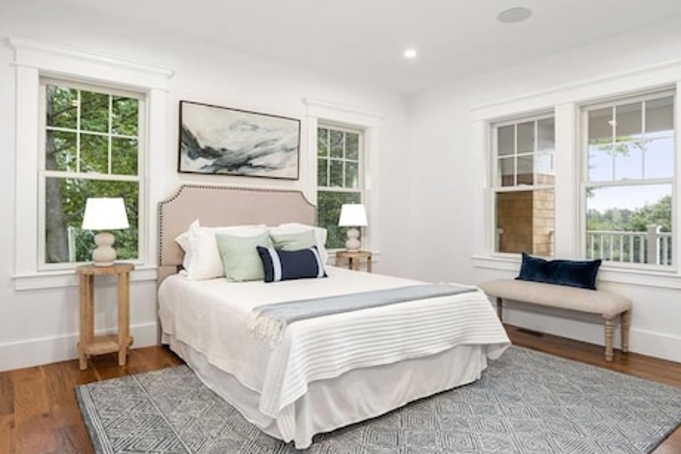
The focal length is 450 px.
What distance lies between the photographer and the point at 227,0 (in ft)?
10.7

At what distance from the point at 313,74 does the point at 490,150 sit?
2078mm

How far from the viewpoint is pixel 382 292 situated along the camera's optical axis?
290 centimetres

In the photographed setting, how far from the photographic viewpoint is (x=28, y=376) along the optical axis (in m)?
3.13

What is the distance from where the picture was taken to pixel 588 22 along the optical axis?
355 cm

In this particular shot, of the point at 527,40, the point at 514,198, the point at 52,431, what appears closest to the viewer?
the point at 52,431

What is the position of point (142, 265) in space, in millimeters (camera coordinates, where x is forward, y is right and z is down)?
(3794, -1641, 318)

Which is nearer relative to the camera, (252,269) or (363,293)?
(363,293)

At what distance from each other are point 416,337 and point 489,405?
1.96 ft

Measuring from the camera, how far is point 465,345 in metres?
2.90

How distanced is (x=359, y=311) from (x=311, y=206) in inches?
93.2

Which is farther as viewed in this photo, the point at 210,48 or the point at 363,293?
the point at 210,48

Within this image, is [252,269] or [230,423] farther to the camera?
[252,269]

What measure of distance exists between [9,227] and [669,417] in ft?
14.3

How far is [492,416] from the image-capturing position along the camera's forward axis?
2.51 meters

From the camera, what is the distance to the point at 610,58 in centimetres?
384

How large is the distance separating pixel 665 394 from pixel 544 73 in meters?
2.93

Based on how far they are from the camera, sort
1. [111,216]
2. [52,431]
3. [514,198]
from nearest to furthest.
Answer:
[52,431]
[111,216]
[514,198]

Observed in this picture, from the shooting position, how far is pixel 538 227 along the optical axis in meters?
4.53

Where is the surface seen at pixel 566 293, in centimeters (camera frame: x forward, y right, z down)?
(378, 189, 55)

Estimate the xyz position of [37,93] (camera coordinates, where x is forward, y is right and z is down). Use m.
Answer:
(3.35, -2.24, -0.99)

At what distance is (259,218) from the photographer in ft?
14.1

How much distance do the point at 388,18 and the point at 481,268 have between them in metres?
2.73
